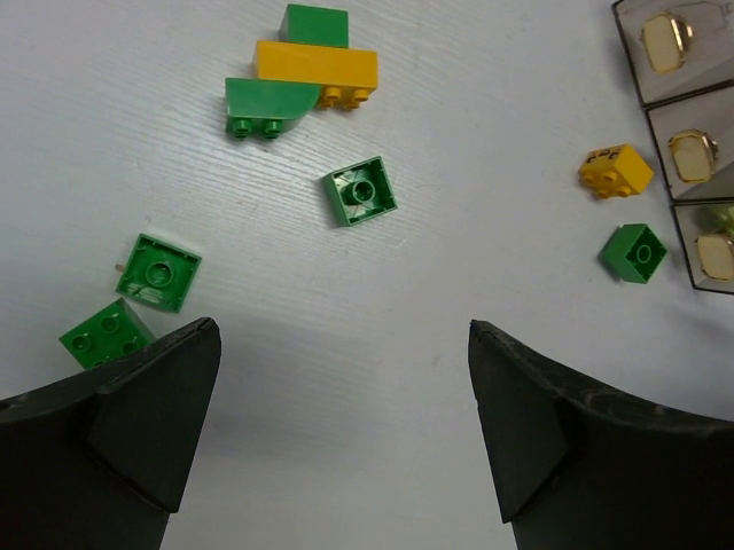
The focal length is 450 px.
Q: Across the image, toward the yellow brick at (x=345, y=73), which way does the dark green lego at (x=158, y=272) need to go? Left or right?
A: Right.
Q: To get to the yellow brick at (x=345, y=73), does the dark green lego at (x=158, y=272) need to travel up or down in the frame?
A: Up.
